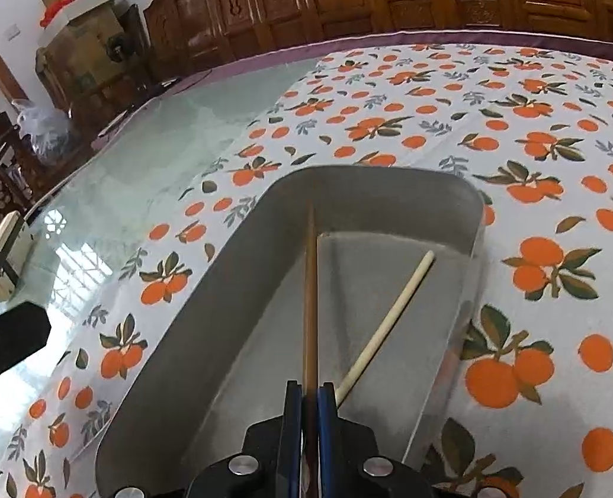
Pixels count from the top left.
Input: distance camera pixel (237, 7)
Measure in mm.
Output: 1273 mm
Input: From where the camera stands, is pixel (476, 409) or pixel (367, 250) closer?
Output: pixel (476, 409)
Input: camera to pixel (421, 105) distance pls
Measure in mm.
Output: 351 mm
